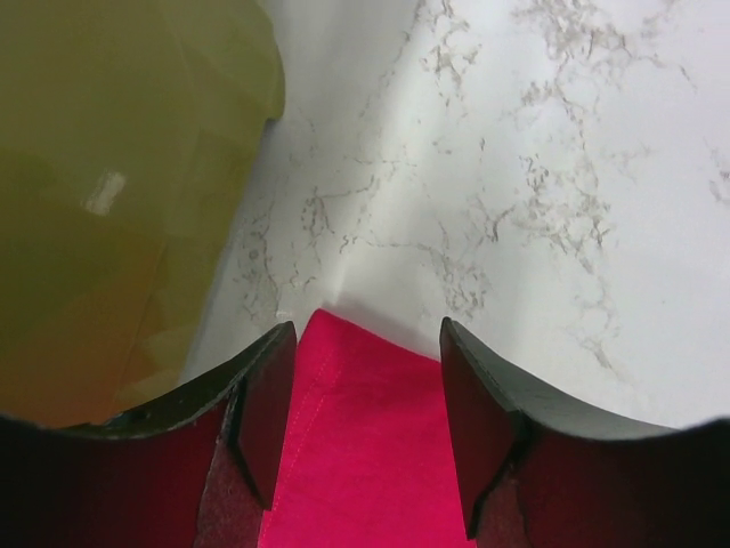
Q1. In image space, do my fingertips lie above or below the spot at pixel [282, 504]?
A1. above

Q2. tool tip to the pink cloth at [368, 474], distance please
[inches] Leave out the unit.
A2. 2.6

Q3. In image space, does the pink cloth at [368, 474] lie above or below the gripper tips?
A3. below

